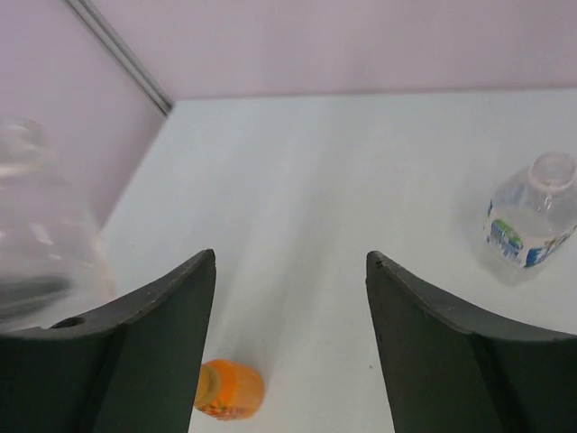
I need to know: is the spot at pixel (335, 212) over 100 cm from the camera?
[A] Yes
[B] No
[B]
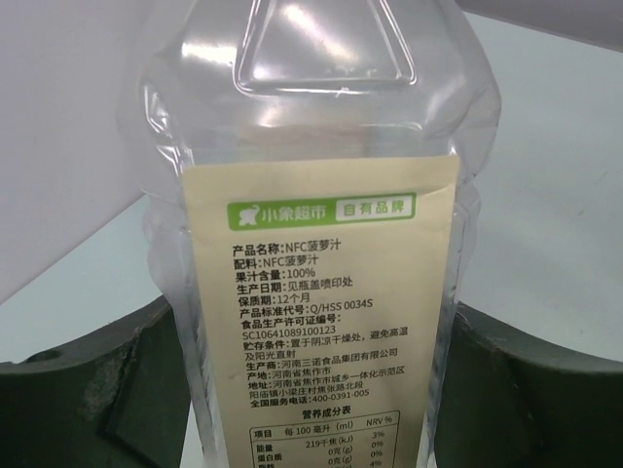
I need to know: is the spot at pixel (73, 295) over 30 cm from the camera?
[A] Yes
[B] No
[A]
